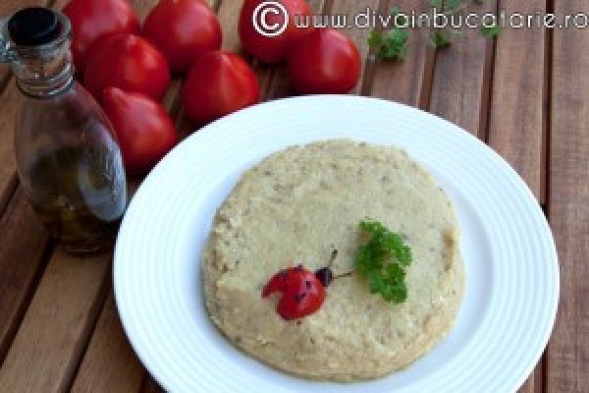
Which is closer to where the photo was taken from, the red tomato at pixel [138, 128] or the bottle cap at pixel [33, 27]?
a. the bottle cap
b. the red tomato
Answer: a
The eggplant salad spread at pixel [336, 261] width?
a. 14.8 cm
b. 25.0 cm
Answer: a
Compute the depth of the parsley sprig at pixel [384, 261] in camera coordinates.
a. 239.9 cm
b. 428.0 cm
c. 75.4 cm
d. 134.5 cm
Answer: c
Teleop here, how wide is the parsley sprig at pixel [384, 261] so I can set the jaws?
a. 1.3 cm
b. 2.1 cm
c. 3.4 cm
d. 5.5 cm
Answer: c
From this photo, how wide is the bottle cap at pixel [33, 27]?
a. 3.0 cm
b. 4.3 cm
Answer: a
